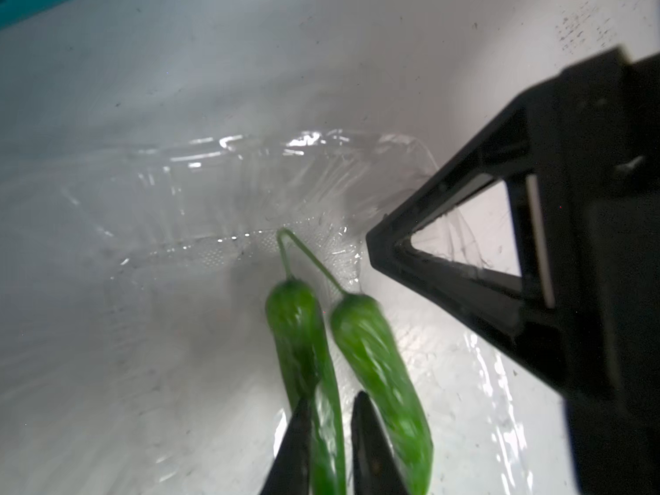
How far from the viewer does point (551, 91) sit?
0.06m

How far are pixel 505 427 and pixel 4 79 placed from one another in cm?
26.6

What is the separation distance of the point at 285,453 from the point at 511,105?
0.09 meters

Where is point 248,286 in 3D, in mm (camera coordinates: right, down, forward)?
(-36, 16, 129)

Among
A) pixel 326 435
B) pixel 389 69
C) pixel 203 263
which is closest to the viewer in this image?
pixel 326 435

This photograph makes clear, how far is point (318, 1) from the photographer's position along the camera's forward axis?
13.8 centimetres

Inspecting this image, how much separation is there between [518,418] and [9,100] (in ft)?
0.87

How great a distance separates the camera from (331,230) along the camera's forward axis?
0.452ft

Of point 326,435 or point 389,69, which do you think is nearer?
point 326,435

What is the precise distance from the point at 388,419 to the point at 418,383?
0.04m

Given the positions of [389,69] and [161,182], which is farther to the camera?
[389,69]

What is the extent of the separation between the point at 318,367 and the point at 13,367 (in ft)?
0.38

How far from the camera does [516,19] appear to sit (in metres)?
0.16

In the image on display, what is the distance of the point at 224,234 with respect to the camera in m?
0.13

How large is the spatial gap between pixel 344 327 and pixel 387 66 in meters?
0.12

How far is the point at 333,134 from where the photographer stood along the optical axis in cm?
13.8

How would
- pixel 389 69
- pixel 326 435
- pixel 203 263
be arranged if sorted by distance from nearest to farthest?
1. pixel 326 435
2. pixel 203 263
3. pixel 389 69

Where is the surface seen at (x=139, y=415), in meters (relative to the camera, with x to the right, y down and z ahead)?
(-0.077, 0.064, 0.119)

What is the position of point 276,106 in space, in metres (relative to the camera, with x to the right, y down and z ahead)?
(-0.024, -0.060, 0.133)

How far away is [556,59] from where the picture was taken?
0.17 m

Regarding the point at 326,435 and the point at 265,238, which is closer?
the point at 326,435

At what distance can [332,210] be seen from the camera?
0.14m

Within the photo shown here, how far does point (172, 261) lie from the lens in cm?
12.2
